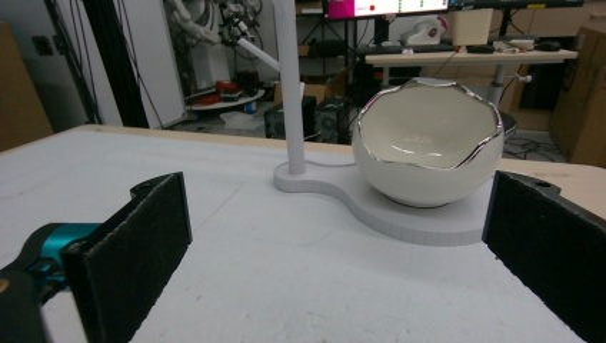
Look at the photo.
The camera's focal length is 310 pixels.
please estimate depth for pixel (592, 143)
Approximately 1.64 meters.
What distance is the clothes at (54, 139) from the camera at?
I can't find the clothes in this picture.
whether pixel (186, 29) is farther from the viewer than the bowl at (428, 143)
Yep.
